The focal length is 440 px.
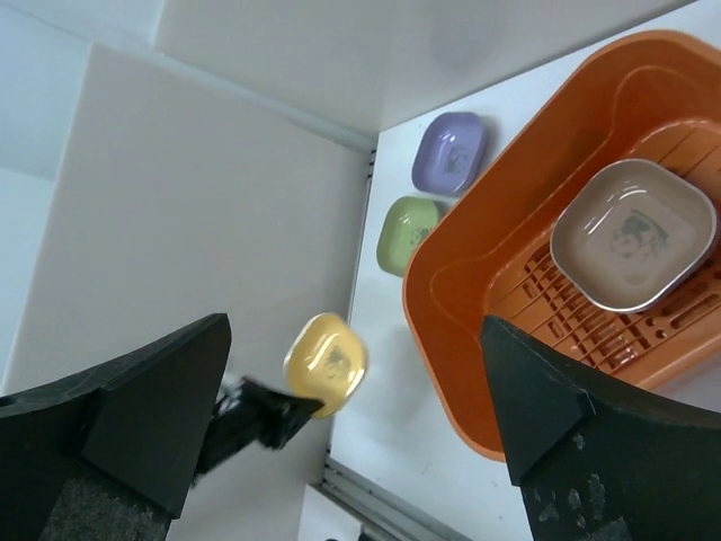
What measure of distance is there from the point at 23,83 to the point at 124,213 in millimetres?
366

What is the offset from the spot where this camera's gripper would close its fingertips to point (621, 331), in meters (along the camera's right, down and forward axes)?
(0.283, 0.052, 0.335)

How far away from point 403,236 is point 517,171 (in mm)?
354

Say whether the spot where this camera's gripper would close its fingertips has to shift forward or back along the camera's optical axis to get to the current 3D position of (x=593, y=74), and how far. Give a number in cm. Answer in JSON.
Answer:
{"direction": "forward", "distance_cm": 28.3}

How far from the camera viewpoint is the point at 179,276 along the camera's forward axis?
78.8 cm

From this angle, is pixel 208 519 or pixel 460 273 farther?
pixel 208 519

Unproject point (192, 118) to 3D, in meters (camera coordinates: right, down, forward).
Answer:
(-0.329, -0.274, 0.810)

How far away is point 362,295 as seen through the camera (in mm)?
913

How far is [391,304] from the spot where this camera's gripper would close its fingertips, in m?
0.688

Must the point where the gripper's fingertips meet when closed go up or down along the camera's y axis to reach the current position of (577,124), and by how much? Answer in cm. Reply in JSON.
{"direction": "up", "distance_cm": 17.5}

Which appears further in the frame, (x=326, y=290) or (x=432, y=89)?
(x=326, y=290)

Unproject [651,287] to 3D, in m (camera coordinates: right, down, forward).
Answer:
(0.286, 0.021, 0.445)

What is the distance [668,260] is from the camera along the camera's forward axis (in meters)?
0.436

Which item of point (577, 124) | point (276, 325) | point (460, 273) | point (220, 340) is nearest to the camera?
point (220, 340)

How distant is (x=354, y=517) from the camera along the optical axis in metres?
0.785

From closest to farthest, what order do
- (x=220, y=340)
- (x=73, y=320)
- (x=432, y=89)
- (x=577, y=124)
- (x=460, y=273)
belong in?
(x=220, y=340) → (x=577, y=124) → (x=460, y=273) → (x=73, y=320) → (x=432, y=89)

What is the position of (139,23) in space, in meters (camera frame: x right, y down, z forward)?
(-0.391, -0.413, 0.739)

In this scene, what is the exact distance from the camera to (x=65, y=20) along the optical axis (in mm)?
761

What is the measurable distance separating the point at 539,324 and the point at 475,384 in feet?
0.408

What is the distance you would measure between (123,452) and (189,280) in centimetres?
76.4

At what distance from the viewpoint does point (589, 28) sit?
1.917 ft

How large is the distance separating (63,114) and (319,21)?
1.916ft

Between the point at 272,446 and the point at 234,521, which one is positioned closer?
the point at 272,446

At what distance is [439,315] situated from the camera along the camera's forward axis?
57.0 cm

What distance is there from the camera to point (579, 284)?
0.485 metres

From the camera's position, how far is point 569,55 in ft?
2.078

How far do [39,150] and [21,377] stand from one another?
48.1 centimetres
